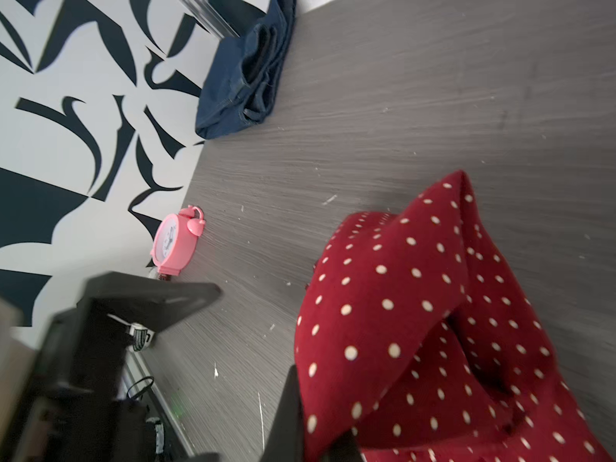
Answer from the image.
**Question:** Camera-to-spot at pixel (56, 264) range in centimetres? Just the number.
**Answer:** 54.1

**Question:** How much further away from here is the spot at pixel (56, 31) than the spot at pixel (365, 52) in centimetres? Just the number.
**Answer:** 11.5

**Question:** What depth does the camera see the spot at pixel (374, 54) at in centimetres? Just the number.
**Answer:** 35.6

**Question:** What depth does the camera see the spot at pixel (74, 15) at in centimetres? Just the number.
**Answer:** 49.5

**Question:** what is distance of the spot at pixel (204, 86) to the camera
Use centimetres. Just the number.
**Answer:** 58.6

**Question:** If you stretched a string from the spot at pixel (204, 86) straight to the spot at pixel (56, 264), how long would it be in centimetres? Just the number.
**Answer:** 46.4

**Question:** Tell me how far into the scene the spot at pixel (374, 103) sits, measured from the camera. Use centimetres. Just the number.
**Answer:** 33.2

